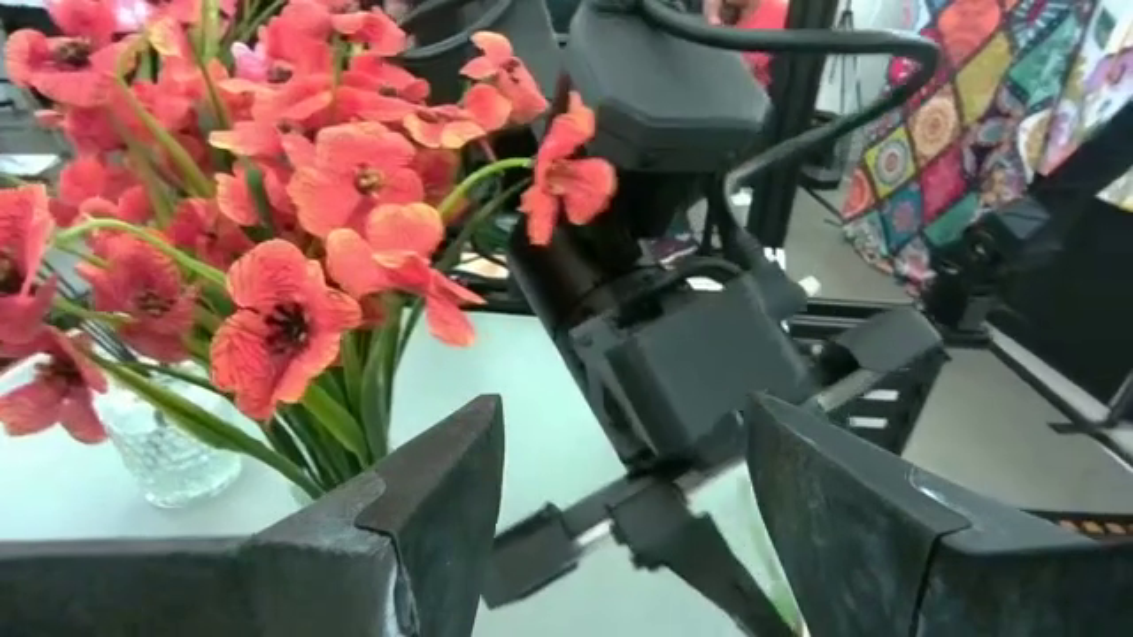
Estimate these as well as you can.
To make the red blossom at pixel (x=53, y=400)'s bounding box enclose the red flower at pixel (x=277, y=338) as well, do you extend it on the left or right side?
right

Excluding the object nearer the right edge of the view, which one remains, the red blossom or the red flower at pixel (x=277, y=338)?
the red blossom

